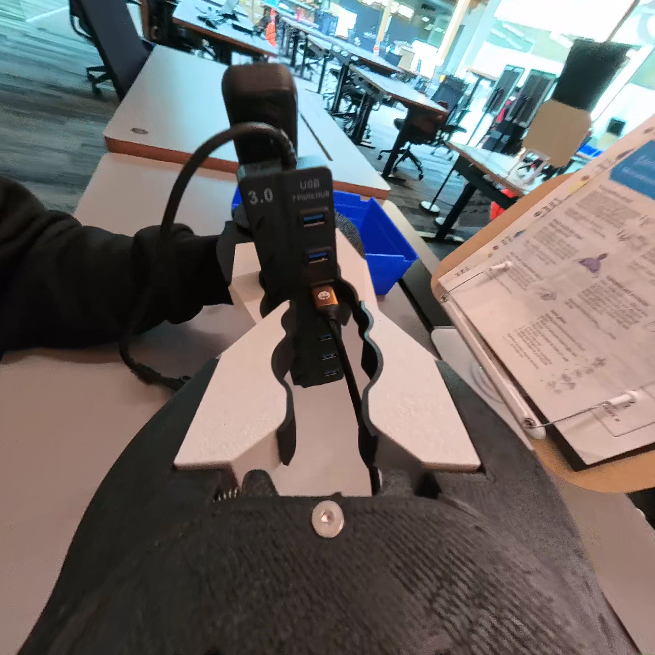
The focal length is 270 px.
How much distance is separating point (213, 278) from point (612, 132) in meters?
6.738

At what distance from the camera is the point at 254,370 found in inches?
3.46

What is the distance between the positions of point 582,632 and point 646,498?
80.54 inches

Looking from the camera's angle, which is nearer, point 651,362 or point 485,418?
point 485,418

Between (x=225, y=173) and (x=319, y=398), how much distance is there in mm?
638

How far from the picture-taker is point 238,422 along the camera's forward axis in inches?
2.81

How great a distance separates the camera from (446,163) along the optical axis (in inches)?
182.48

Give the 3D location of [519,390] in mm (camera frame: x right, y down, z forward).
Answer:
(226, 74, 325)

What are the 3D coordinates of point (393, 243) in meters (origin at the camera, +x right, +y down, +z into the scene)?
(0.129, -0.165, 0.538)

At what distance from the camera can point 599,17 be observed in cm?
453.6

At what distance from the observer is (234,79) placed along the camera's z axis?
0.515 feet

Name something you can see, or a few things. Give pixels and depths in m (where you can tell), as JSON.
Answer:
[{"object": "black sleeve", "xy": [88, 276], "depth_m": 0.274}, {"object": "orange-and-black USB plug", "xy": [323, 297], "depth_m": 0.164}, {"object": "clear stand", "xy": [567, 319]}, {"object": "blue plastic bin", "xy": [382, 244], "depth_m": 0.567}]

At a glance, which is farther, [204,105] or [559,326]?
[204,105]

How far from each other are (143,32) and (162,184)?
4.019m

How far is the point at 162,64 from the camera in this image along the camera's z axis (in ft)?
3.642

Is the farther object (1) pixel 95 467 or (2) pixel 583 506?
(2) pixel 583 506

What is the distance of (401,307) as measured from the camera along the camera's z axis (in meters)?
0.545

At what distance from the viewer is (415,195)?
321.2 cm
